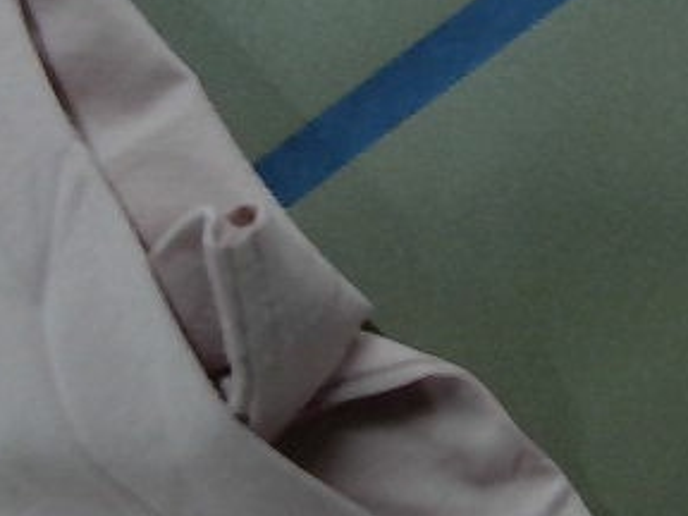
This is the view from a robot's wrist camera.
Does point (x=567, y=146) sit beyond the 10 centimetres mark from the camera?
yes
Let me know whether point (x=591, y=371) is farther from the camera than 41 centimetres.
no
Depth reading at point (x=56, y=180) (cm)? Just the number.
19.2
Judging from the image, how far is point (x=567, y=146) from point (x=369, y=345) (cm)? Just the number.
4.7
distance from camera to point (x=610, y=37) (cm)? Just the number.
18.4
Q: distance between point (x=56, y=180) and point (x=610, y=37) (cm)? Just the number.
9.8
